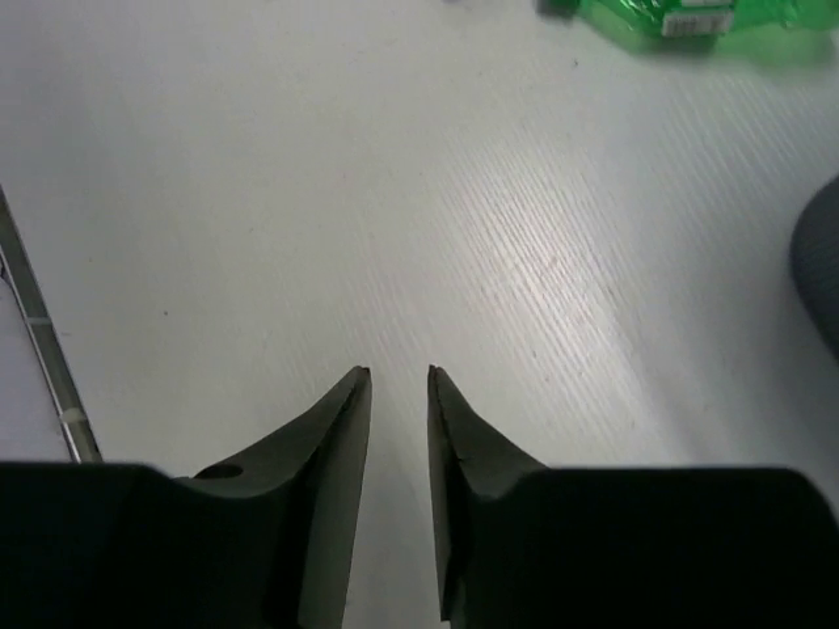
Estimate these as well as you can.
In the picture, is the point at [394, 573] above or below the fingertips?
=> Below.
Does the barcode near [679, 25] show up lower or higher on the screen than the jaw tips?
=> Higher.
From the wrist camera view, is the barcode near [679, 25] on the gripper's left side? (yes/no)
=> No.
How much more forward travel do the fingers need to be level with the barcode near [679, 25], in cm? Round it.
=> 20 cm.
